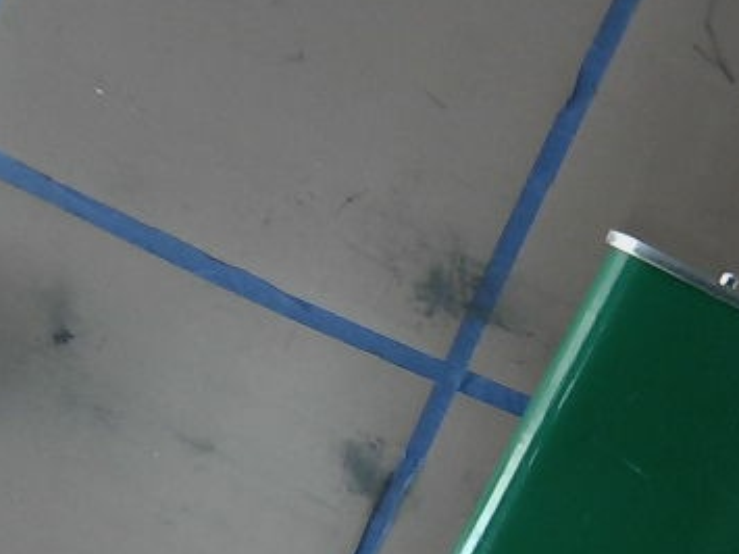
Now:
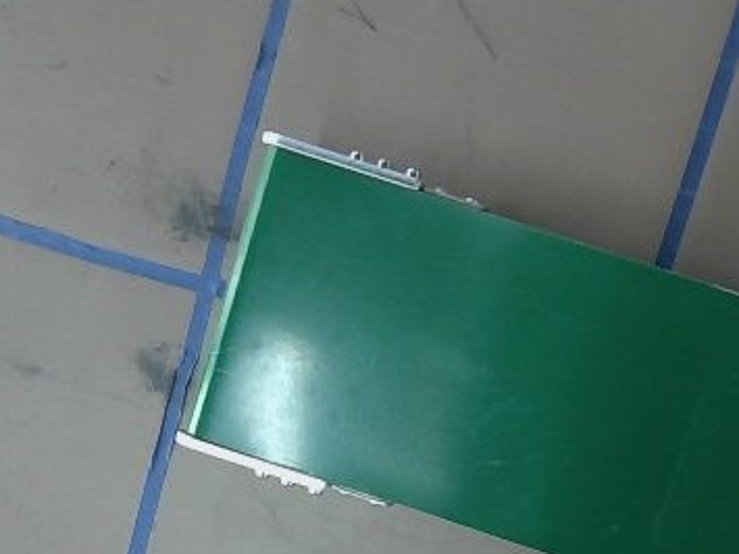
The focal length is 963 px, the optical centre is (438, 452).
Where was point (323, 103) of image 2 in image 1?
[644, 167]
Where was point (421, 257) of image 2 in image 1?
out of view
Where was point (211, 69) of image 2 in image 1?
[503, 97]
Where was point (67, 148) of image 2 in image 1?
[291, 170]
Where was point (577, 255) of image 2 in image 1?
out of view
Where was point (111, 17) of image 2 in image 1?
[378, 2]
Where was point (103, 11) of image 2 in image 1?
out of view
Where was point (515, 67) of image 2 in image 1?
out of view
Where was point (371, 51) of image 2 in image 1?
[721, 109]
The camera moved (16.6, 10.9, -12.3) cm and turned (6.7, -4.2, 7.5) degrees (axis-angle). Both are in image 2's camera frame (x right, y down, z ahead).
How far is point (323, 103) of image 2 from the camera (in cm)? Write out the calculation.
In image 1: (644, 167)
Lens distortion: small
Without the rotation = (644, 167) rotated by (-6.7, 4.2, -7.5) degrees = (680, 253)
Disparity in x = 680 - 323 = 357 px
Pixels from centre = 680 - 438 = 242 px
Depth = (focal length * move right - pixels from centre * move ahead) / disparity = (963 * 16.6 - 242 * (-12.3)) / 357 = (15985.8 - (-2976.6)) / 357 = 18962.4 / 357 = 53.1 cm
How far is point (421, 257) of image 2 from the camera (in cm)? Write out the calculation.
In image 1: out of view, so can't triangulate
Depth by eye: about 46.8 cm
